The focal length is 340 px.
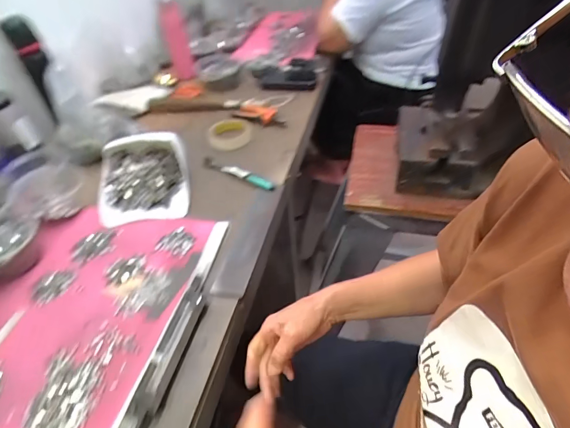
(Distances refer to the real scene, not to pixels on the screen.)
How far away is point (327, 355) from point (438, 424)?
28.2 cm

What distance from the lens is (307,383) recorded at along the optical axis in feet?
1.759

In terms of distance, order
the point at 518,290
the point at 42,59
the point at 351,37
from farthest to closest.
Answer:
the point at 351,37 > the point at 42,59 > the point at 518,290

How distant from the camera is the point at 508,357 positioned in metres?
0.249

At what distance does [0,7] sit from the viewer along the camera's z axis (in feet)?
3.144

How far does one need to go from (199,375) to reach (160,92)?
845mm

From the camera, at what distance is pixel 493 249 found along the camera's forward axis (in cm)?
28.2

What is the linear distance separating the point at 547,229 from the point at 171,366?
0.399 meters

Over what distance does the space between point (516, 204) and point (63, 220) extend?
662 mm

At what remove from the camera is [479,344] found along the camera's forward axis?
0.896 feet

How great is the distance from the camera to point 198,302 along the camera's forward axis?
0.461 meters

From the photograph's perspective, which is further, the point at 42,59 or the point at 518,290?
the point at 42,59

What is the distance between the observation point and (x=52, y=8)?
0.898 metres

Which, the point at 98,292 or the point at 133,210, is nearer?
the point at 98,292

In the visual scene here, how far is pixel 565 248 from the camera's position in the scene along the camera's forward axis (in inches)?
8.58

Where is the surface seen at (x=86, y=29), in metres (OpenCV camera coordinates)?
(-0.536, -0.498, 0.928)

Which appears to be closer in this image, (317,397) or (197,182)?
(317,397)

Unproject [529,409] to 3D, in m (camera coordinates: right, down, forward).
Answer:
(0.168, 0.134, 0.236)

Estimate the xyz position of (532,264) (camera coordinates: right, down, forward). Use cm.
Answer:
(16.6, 3.4, 23.1)

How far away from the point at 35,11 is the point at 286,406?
1.171 metres

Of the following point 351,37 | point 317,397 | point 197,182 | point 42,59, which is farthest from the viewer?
point 351,37

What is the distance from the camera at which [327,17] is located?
102.8 cm

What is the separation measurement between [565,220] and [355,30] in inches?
40.20
